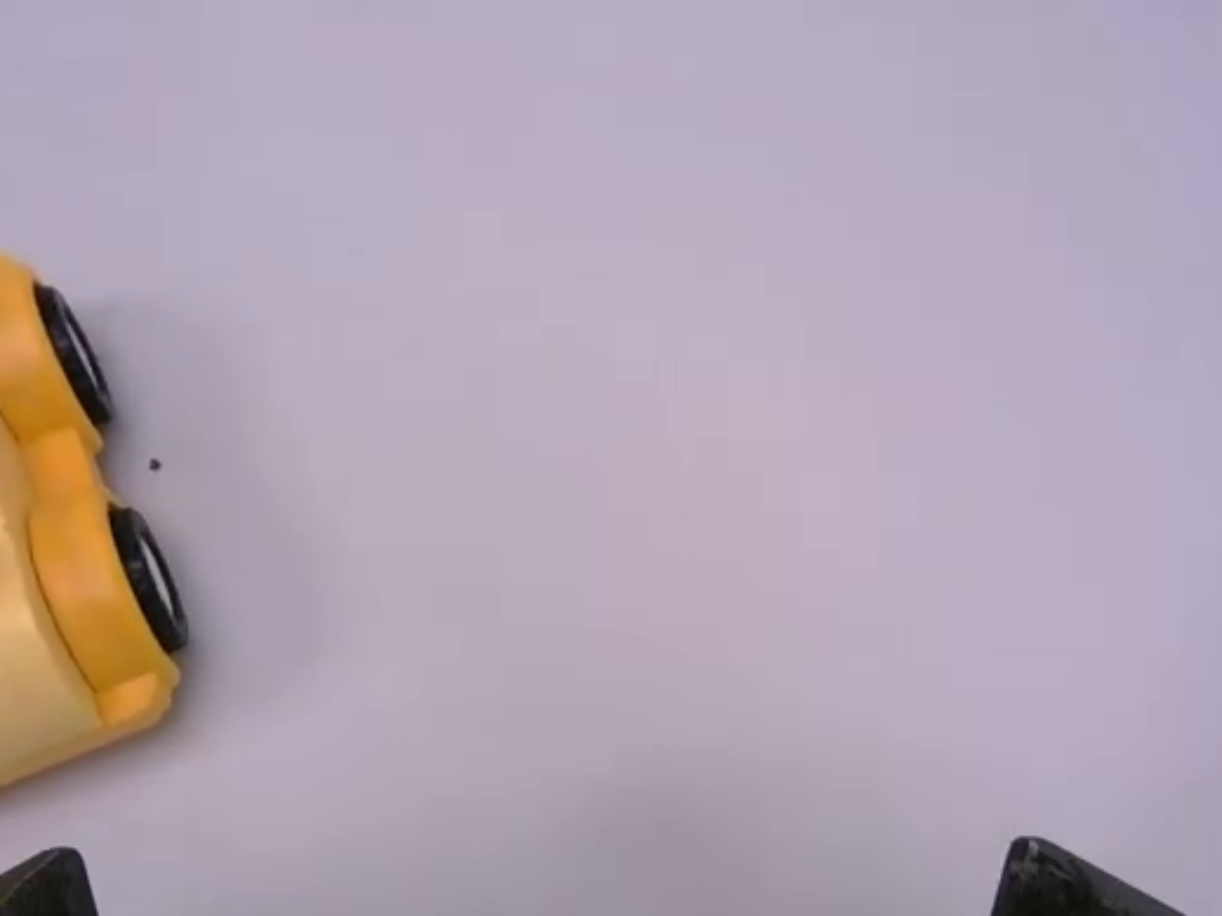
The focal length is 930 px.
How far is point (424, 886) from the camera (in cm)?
16.1
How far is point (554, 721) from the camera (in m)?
0.173
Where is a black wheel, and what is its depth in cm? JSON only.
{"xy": [144, 561], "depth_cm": 14.9}
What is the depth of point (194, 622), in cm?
17.2
